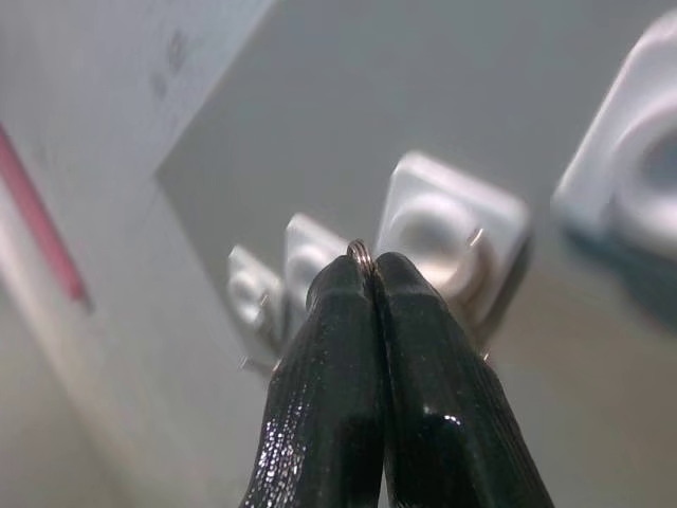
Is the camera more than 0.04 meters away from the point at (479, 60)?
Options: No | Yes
Yes
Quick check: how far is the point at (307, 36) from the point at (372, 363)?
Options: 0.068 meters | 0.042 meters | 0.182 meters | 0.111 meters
0.111 meters
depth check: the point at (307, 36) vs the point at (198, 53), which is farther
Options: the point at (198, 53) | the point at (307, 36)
the point at (198, 53)
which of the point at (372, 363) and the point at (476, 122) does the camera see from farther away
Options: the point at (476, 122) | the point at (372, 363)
the point at (476, 122)
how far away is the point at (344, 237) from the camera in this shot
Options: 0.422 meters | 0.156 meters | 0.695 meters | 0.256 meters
0.156 meters
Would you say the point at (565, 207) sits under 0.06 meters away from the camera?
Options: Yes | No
No
